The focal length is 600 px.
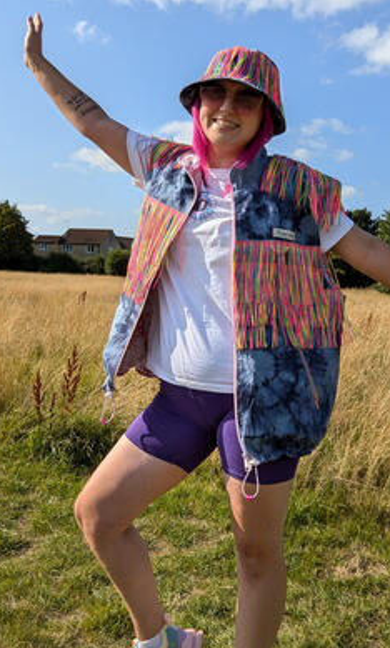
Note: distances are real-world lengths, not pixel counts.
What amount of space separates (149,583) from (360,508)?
1.99 m

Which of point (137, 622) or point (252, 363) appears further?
point (137, 622)

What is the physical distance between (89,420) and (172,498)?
1260 millimetres

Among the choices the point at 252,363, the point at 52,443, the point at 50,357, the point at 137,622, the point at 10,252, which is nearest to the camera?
the point at 252,363

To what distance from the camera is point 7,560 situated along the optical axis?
129 inches

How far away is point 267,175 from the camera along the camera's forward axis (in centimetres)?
184

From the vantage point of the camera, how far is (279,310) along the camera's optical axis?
5.76ft

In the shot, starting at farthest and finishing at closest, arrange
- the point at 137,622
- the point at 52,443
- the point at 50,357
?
1. the point at 50,357
2. the point at 52,443
3. the point at 137,622

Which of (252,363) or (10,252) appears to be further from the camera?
(10,252)

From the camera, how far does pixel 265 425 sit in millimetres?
1708

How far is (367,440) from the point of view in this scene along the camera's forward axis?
13.7ft

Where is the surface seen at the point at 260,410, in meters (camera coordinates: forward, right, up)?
(1.72, 0.19, -0.25)

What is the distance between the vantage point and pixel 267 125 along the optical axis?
6.54ft

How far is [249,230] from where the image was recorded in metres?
1.78

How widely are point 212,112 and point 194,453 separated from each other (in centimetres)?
110

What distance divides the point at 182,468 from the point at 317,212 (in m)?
0.92

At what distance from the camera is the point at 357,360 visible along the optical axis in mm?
5845

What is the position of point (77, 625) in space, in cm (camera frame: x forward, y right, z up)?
(266, -51, -132)

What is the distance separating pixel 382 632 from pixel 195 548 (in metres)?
1.12

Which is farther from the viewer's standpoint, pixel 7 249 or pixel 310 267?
pixel 7 249

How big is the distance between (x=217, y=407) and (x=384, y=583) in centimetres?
180

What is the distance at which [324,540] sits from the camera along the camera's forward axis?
3426 millimetres

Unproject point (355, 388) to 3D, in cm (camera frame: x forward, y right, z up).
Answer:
(503, 137, -55)
